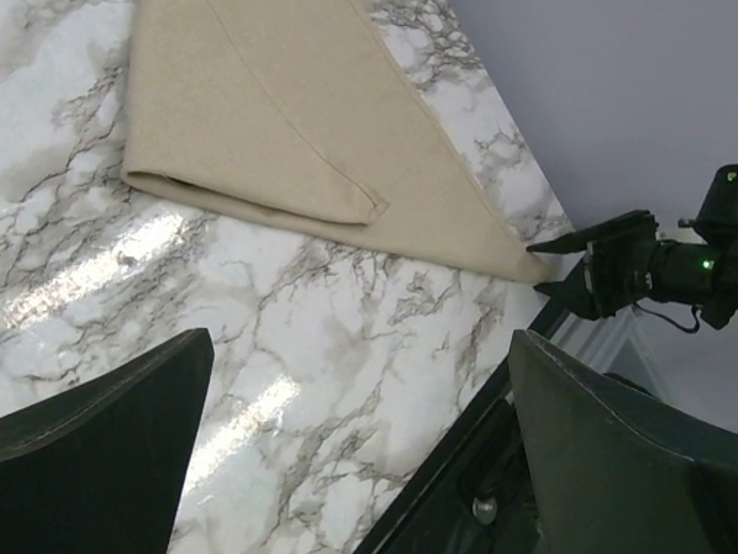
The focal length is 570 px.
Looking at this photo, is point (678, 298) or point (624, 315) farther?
point (624, 315)

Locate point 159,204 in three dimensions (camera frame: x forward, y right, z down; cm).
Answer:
(41.0, -14.9, -5.2)

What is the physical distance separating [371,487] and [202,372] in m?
0.353

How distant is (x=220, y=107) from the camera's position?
453mm

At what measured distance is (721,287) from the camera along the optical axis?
18.18 inches

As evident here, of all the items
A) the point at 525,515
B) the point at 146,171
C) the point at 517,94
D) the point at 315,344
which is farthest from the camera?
the point at 517,94

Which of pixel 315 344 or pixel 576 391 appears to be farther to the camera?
pixel 315 344

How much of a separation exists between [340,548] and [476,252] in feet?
1.037

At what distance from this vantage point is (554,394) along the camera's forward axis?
4.38 inches

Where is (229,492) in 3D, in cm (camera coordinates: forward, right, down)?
(39.6, -9.6, 14.8)

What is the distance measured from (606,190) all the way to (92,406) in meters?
0.710

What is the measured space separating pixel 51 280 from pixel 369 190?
276mm

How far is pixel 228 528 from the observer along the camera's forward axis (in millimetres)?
390

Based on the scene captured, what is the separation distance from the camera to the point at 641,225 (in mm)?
563

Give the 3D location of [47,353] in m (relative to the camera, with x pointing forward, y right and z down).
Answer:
(0.348, -0.195, 0.046)

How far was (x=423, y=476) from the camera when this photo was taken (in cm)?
49.7

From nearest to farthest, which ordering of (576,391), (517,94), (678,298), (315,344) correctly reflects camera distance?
(576,391)
(315,344)
(678,298)
(517,94)

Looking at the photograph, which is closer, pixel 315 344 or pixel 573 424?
pixel 573 424

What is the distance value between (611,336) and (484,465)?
0.296m

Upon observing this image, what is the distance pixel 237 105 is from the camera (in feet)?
1.522

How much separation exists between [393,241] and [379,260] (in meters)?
0.025

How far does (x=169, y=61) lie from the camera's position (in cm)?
42.2

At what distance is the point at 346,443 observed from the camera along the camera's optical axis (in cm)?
45.9
